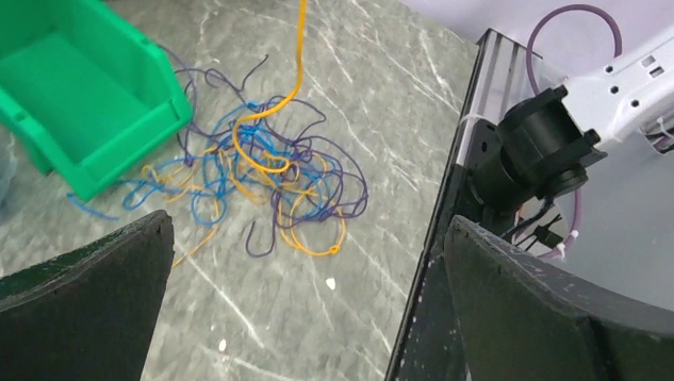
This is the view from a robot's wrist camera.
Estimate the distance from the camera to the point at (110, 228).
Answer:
37.2 cm
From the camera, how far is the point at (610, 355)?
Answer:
6.3 cm
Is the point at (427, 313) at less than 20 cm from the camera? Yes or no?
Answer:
no
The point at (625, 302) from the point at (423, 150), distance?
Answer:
45.0 cm
